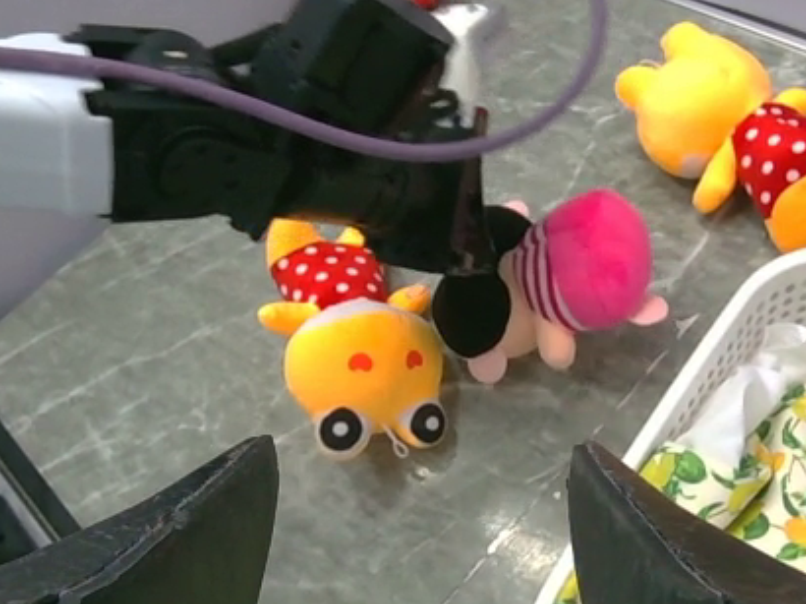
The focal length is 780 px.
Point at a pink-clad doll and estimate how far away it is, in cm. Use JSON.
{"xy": [573, 276], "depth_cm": 49.5}
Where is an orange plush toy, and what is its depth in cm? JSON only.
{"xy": [362, 364], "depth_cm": 51.6}
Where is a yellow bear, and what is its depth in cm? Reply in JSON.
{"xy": [712, 124], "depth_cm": 57.5}
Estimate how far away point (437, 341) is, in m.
0.567
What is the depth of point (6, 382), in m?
0.686
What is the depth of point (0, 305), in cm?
75.3
